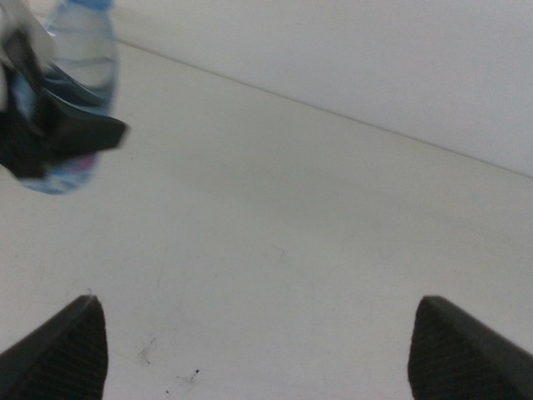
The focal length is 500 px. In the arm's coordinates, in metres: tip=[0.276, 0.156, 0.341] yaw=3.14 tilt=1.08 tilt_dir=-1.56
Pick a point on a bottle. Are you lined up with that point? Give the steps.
Bottle: pixel (81, 77)
Spot straight below the gripper: below the picture
Offset right in the picture ≈ -0.105 m
Offset up in the picture ≈ 0.224 m
Picture right, in the arm's axes = (cos(yaw), sin(yaw)) = (cos(3.14), sin(3.14)) = (-1.000, 0.002)
Picture up, in the arm's axes = (-sin(yaw), cos(yaw)) = (-0.002, -1.000)
Move = offset right · picture right + offset up · picture up = -0.105 · (-1.000, 0.002) + 0.224 · (-0.002, -1.000) = (0.105, -0.224) m
Goal = tip + move = (0.276, 0.156) + (0.105, -0.224) = (0.381, -0.068) m
Length of the move = √(0.105² + (-0.224)²) = 0.247 m
Lined up (within 0.02 m)? 0.247 ≥ 0.02, so no
